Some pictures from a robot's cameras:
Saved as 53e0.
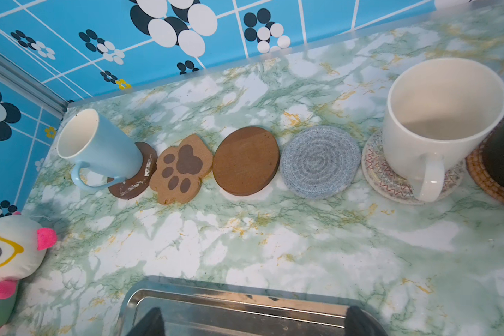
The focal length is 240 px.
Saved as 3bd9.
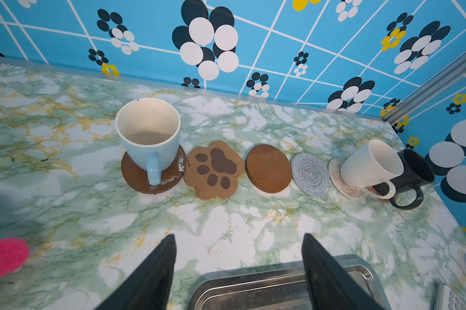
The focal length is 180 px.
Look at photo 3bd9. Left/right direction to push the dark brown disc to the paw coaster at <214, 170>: right.
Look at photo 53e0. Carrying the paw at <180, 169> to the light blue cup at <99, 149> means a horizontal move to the left in the frame.
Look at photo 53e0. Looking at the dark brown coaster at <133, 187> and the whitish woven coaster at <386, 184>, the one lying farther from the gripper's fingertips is the dark brown coaster.
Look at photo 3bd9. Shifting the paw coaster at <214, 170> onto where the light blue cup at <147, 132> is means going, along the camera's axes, 110 millimeters left, 71 millimeters up and 59 millimeters back.
